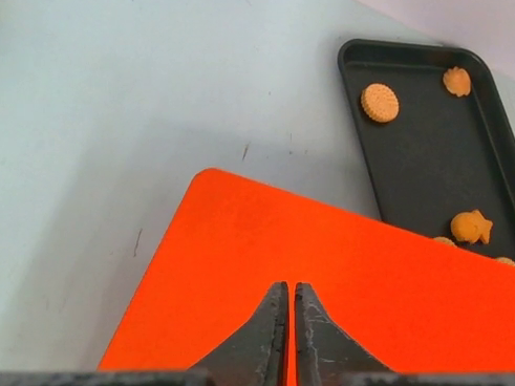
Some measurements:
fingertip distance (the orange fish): 42.7 cm
